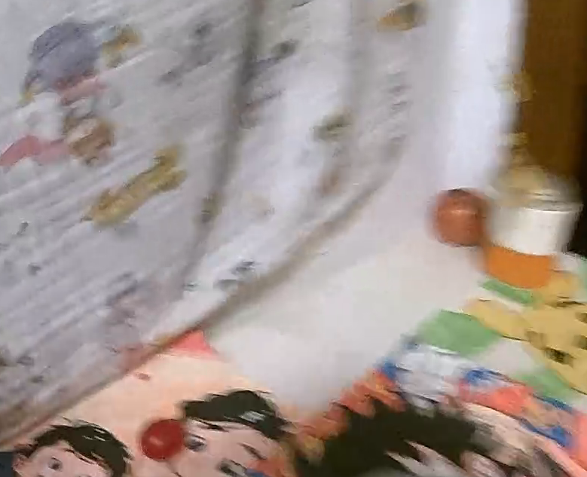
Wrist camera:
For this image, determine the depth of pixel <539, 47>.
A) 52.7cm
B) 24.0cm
A) 52.7cm
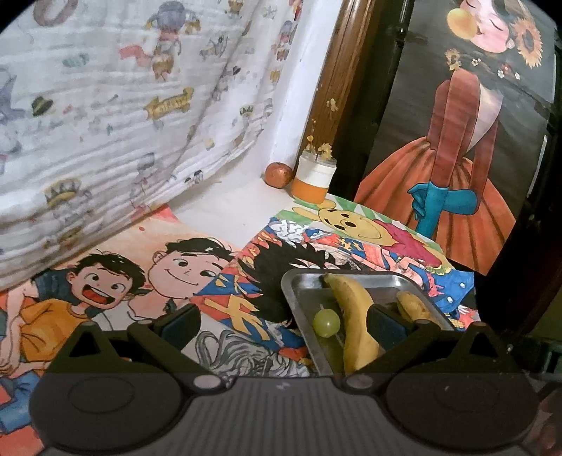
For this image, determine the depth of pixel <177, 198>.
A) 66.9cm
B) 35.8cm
B) 35.8cm
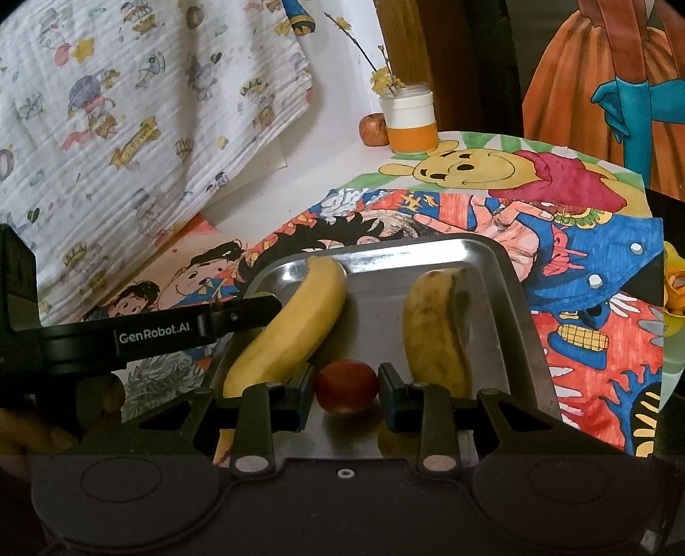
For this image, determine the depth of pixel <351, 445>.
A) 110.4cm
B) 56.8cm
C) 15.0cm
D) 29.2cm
C) 15.0cm
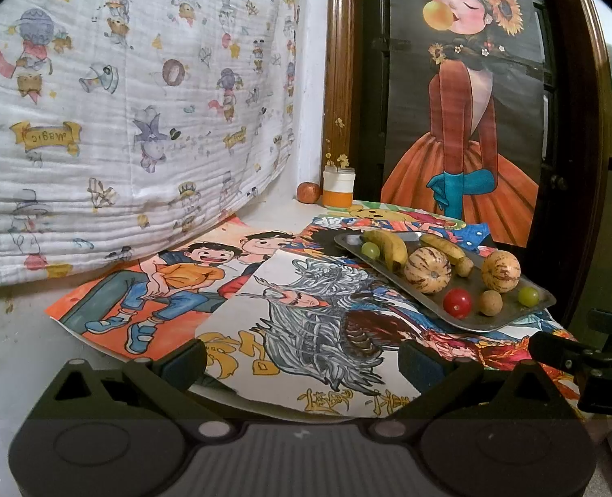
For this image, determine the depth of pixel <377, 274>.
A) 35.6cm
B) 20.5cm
A) 35.6cm
